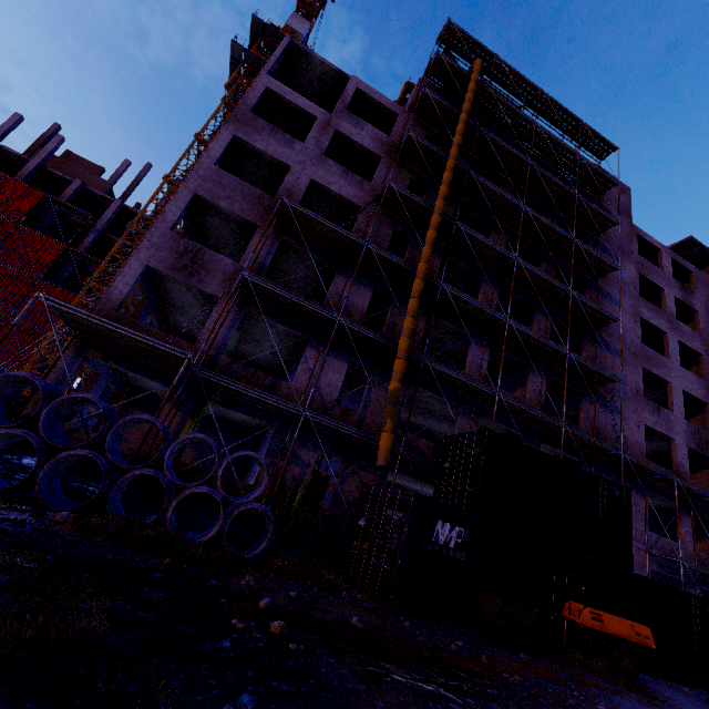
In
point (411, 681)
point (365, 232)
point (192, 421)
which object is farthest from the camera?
point (365, 232)

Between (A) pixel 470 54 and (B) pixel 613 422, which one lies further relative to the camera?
(A) pixel 470 54

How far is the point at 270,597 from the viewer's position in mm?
6324

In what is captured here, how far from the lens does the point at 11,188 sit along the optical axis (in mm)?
32531

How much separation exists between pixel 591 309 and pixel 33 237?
45169 mm

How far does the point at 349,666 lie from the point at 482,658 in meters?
3.61

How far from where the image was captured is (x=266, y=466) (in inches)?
343

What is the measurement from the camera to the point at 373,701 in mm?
3479

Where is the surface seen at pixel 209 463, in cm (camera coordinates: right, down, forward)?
(-801, 605, 1964)

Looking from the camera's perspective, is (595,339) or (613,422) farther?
(595,339)

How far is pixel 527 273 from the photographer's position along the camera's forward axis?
19984 mm

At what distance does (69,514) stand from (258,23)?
4340 centimetres

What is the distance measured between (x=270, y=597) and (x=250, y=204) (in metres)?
15.2

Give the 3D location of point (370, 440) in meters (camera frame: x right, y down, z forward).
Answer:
(0.60, 3.19, 13.16)

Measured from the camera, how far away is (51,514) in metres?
6.55

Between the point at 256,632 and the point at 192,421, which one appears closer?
the point at 256,632

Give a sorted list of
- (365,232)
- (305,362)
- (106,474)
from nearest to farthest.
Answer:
(106,474) < (305,362) < (365,232)

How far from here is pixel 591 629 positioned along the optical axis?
8.70m

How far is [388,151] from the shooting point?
66.8 feet

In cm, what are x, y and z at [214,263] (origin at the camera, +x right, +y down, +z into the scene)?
(-579, -378, 1466)

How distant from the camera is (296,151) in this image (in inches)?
705

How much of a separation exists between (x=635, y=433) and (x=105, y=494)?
2620 centimetres

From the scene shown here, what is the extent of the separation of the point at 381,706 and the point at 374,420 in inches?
469
